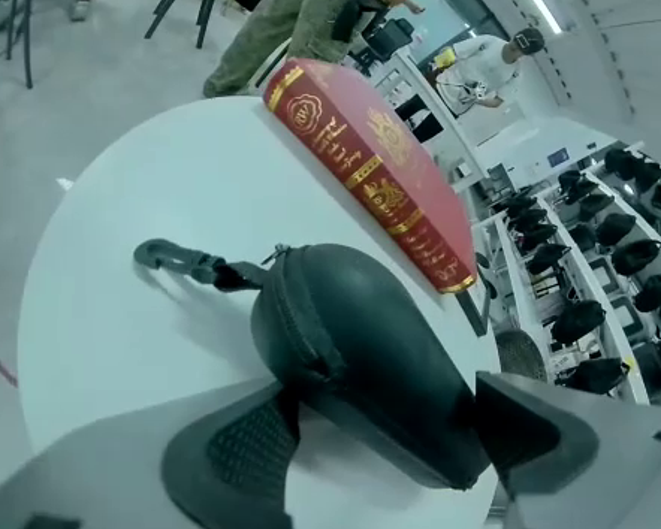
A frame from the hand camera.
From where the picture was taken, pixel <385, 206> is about 0.191 m away.
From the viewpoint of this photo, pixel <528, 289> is 1.147 m away.
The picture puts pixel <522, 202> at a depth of 1.227 m.
